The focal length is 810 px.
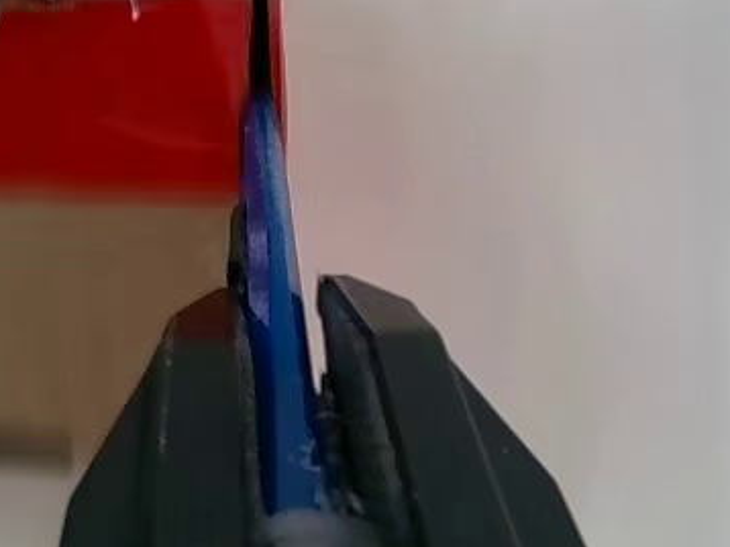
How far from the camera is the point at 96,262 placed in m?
0.12

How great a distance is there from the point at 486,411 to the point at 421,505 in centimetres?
1.3

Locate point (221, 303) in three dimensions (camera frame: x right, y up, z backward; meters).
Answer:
(-0.015, -0.003, -0.083)

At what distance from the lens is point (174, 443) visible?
63 mm

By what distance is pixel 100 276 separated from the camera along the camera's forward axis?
120mm

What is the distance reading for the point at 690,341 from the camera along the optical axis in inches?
8.54

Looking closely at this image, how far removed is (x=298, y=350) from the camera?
0.262 feet

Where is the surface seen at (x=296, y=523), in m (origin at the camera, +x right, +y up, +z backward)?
(-0.006, -0.020, -0.064)

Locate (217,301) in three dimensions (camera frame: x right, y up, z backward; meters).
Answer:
(-0.016, -0.003, -0.084)

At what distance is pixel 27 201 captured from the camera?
124 millimetres

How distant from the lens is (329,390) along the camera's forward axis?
3.10 inches

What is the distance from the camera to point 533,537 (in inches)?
2.51

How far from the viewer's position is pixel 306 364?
79 mm
